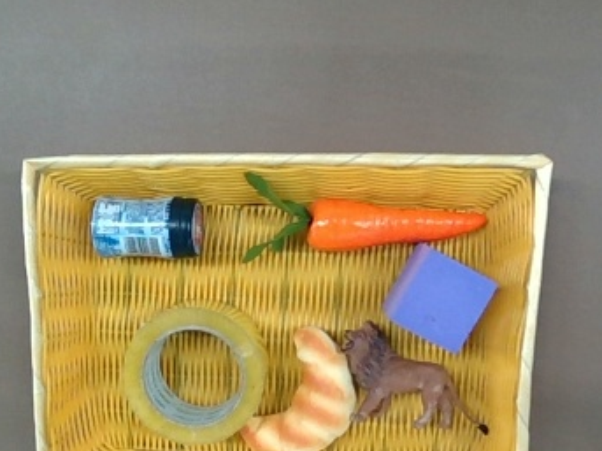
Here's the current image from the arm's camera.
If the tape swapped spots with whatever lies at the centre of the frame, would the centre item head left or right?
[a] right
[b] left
b
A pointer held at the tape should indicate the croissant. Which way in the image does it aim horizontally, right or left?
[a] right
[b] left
a
